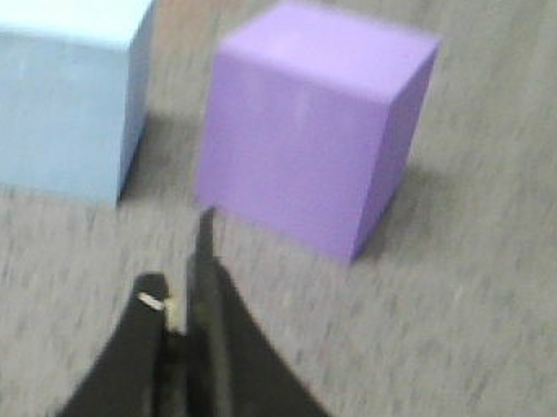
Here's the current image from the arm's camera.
1. how far in front of the tool tip is the purple cube at pixel (320,86), along the approach
Use centimetres. Round it.
13 cm
2. Is the purple cube at pixel (320,86) within 2 cm of the gripper's line of approach?
No
